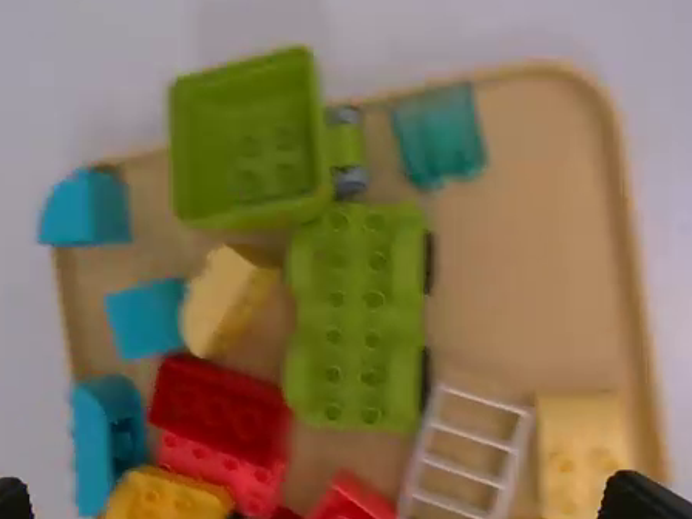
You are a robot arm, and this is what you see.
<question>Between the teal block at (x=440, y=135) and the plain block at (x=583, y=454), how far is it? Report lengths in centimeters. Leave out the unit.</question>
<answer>13.8</answer>
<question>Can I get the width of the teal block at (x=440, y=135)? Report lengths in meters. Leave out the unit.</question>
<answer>0.034</answer>
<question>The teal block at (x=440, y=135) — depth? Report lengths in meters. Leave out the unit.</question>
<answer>0.246</answer>
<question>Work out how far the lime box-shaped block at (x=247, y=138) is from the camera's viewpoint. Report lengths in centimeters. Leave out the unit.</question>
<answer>25.8</answer>
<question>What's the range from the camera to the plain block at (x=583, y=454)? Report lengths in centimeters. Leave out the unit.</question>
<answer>23.2</answer>
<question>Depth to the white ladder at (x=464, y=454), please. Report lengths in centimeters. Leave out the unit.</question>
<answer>25.9</answer>
